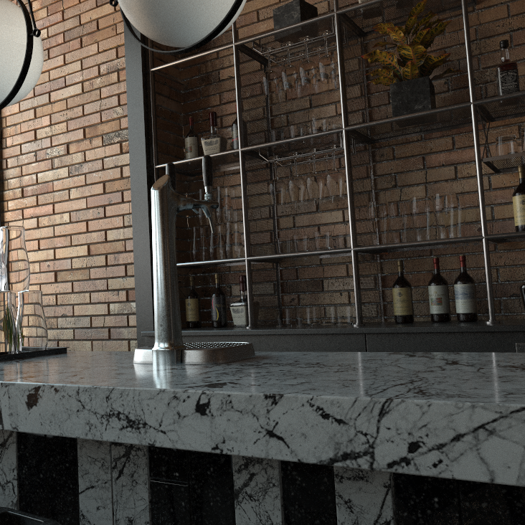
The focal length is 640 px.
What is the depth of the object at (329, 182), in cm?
329.7
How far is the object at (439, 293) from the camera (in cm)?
292.5
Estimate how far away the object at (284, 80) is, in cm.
346.1
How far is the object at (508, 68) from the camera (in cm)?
277.1
